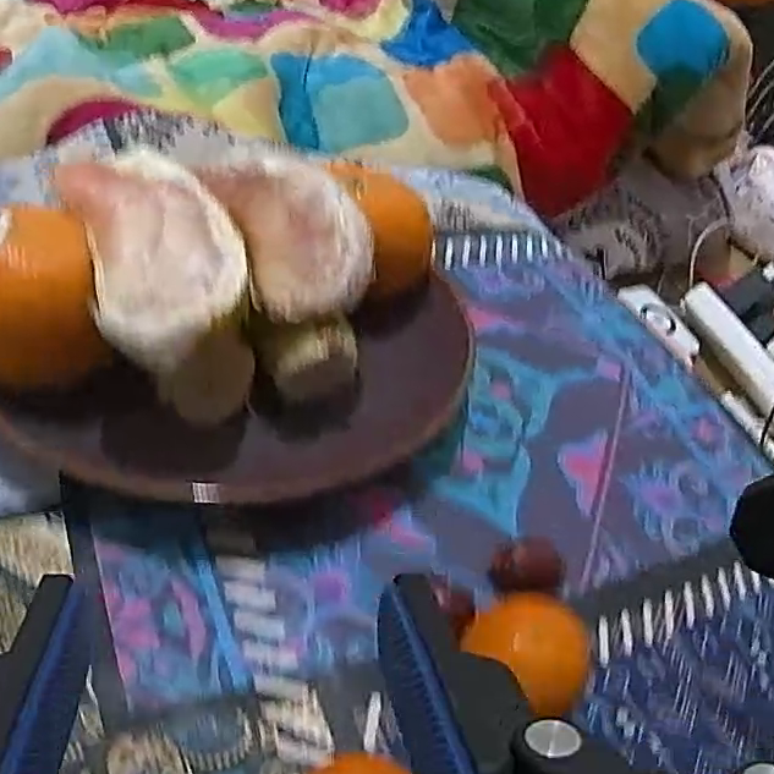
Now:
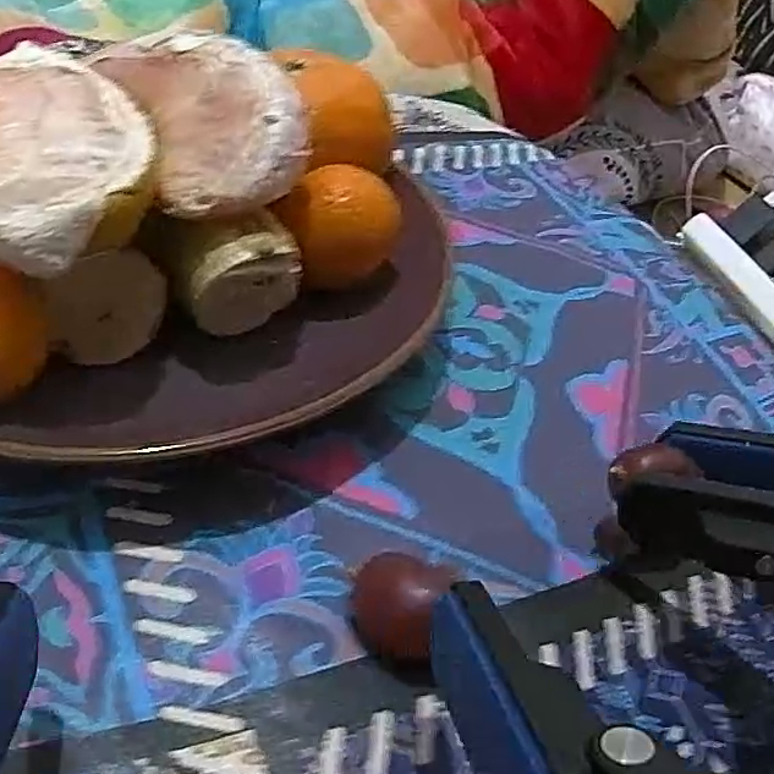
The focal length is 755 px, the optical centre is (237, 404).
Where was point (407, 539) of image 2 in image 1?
[431, 566]
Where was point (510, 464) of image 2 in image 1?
[508, 513]
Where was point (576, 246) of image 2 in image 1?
[575, 336]
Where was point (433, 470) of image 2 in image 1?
[450, 514]
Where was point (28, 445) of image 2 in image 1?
[160, 486]
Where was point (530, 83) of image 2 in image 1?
[549, 162]
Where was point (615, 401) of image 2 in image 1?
[595, 467]
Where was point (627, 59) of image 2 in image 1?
[642, 138]
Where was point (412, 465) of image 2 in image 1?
[435, 510]
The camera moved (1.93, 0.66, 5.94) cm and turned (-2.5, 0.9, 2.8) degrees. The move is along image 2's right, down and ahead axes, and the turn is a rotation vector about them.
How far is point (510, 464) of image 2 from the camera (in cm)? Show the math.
Same point in image 1: (508, 513)
Lens distortion: too large to triangulate
Depth: about 18.7 cm
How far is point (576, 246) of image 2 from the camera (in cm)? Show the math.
Same point in image 1: (575, 336)
Lens distortion: too large to triangulate
Depth: about 25.8 cm
